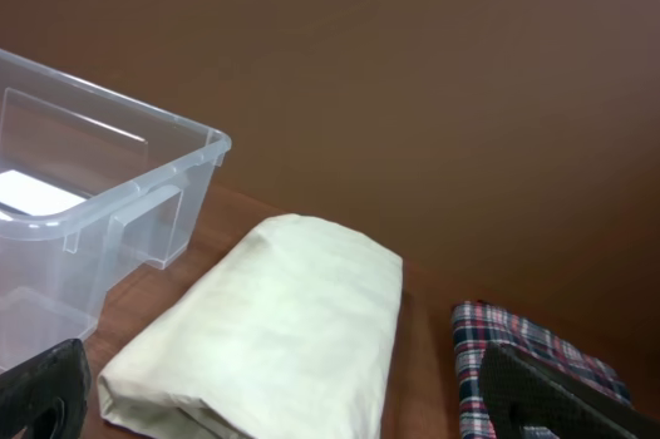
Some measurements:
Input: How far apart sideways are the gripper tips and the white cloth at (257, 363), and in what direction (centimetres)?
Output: left by 2.7 cm
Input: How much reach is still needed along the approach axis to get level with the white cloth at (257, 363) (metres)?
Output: 0.147 m
